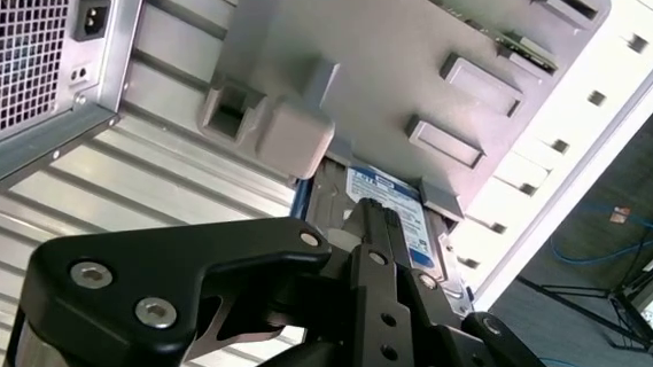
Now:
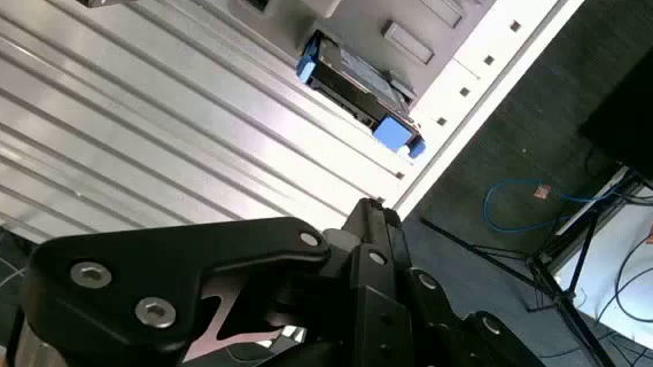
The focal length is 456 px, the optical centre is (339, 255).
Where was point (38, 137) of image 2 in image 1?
hidden
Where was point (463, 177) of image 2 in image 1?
hidden
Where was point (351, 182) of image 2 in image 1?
hidden
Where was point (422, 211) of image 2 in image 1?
hidden
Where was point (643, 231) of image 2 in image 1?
out of view
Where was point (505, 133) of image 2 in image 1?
hidden
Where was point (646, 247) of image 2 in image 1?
out of view
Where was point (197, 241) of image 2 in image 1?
on the gripper
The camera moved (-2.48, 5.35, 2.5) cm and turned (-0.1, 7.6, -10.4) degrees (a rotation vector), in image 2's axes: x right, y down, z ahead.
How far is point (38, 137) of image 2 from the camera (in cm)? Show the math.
In image 1: hidden, so can't triangulate
Depth by eye ≈ 35.7 cm
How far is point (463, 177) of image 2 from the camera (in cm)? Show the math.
In image 1: hidden, so can't triangulate
Depth by eye ≈ 125.8 cm
